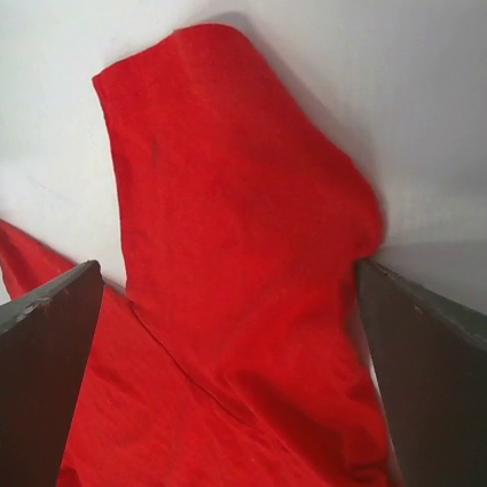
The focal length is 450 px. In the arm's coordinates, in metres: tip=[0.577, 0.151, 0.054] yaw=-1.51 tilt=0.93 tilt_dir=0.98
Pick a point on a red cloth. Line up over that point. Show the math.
Red cloth: at (225, 378)
Spot straight below the gripper: (291, 243)
Offset right in the image ≈ -0.040 m
Offset up in the image ≈ -0.090 m
Image right, in the arm's axes = (cos(yaw), sin(yaw)) = (cos(-1.51), sin(-1.51)) = (0.061, -0.998)
Image up, in the arm's axes = (-sin(yaw), cos(yaw)) = (0.998, 0.061)
Move = offset right · image right + offset up · image up = -0.040 · (0.061, -0.998) + (-0.090) · (0.998, 0.061) = (-0.092, 0.034) m
New position = tip + move = (0.577, 0.151) + (-0.092, 0.034) = (0.485, 0.185) m
Distance to move = √((-0.092)² + 0.034²) = 0.098 m
Already lined up (within 0.02 m)? 0.098 ≥ 0.02, so no
